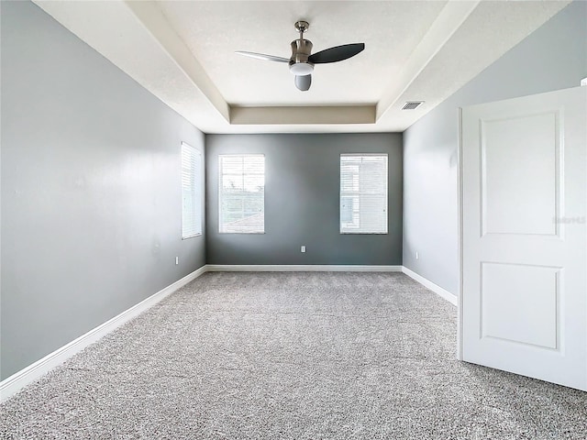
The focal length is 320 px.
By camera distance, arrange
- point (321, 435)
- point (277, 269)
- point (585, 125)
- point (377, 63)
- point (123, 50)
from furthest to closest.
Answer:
point (277, 269)
point (377, 63)
point (123, 50)
point (585, 125)
point (321, 435)

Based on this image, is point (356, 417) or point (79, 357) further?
point (79, 357)

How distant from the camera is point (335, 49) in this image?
279cm

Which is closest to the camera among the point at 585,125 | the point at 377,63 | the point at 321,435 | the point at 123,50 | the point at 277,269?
the point at 321,435

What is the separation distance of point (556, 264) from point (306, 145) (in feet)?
15.1

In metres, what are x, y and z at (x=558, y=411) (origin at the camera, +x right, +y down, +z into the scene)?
(1.48, 1.07, 1.81)

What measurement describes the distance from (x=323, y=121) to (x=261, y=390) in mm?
4446

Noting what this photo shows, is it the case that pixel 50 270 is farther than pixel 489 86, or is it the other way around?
pixel 489 86

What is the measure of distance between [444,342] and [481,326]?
0.50 metres

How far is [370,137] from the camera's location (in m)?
6.07

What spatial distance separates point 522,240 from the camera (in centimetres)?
220

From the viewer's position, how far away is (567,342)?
205cm

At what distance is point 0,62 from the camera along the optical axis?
1.95m

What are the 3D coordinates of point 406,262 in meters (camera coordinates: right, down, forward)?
(2.06, 0.77, 5.88)

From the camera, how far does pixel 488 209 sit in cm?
232

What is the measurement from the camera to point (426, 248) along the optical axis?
4914 mm

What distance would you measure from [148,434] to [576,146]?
9.66 feet

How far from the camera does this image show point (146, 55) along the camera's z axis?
292cm

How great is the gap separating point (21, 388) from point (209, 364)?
116 cm

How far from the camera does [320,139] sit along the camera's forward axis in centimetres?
611

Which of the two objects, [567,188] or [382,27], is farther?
[382,27]

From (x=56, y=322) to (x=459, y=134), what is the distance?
332 cm

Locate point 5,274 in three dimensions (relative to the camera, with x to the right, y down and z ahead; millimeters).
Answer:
(-1774, 336, 1992)
